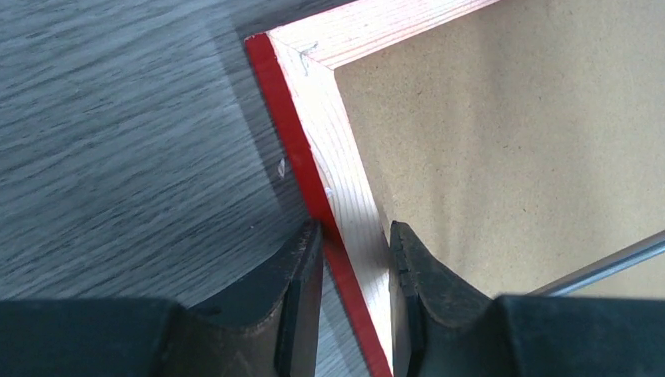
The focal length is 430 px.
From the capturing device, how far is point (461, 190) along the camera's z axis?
0.566 ft

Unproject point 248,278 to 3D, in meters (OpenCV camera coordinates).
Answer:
(-0.018, 0.019, 0.094)

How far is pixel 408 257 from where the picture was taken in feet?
0.342

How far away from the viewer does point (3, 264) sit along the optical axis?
0.361 feet

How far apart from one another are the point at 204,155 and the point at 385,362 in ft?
0.333

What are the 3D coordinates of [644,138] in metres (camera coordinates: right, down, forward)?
(0.184, -0.029, 0.241)

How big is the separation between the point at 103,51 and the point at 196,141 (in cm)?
3.2

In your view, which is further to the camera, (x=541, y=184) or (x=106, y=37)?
(x=541, y=184)

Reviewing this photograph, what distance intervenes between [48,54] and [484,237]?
0.541ft

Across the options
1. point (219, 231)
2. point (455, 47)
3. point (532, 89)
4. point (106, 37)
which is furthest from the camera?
point (532, 89)

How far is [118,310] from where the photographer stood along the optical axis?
0.115ft

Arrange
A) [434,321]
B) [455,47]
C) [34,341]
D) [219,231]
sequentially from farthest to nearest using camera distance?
[455,47], [219,231], [434,321], [34,341]

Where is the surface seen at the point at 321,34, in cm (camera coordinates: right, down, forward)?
(-0.3, -4.3, 12.1)

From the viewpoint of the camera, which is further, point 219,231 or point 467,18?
point 467,18

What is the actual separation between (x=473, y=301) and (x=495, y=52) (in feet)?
0.405

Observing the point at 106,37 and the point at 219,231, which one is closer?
the point at 106,37

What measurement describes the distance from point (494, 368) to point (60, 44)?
0.117m

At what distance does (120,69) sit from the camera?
114 millimetres

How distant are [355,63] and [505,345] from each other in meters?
0.114

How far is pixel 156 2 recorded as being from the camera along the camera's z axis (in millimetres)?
115

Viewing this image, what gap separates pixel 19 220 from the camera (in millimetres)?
110

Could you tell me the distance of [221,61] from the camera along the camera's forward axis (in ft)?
0.412

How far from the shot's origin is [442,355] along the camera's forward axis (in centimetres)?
4.8
